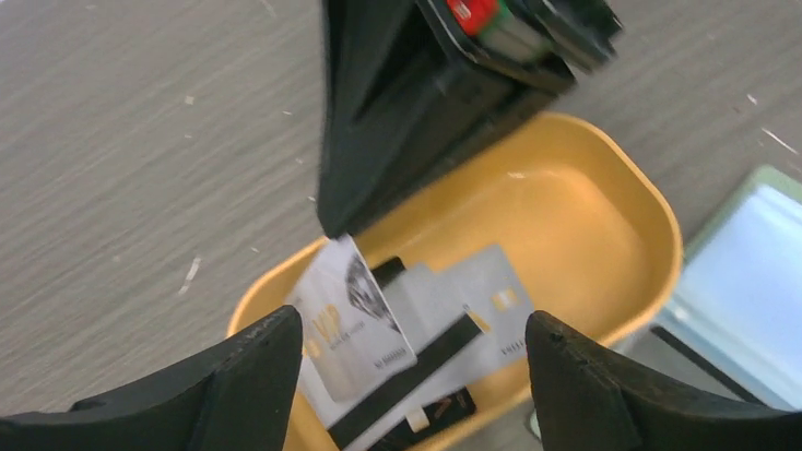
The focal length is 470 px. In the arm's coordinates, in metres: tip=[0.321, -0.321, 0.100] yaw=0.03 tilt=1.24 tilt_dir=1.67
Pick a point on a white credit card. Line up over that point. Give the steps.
White credit card: at (357, 346)
Going straight down, the gripper lands at: (448, 359)
Gap right in the picture ≈ -0.026 m
Gap up in the picture ≈ -0.003 m
Picture right, in the arm's axes = (cos(yaw), sin(yaw)) = (cos(0.03), sin(0.03)) = (1.000, 0.030)
Picture up, in the arm's axes = (-sin(yaw), cos(yaw)) = (-0.030, 1.000)
Move = gap right × picture right + gap up × picture up = -0.026 × (1.000, 0.030) + (-0.003) × (-0.030, 1.000) = (-0.026, -0.004) m
Target = tip + move = (0.321, -0.321) + (-0.026, -0.004) = (0.295, -0.325) m
Distance to move = √((-0.026)² + (-0.004)²) = 0.026 m
Lined up before the move (within 0.02 m)? 0.026 ≥ 0.02, so no
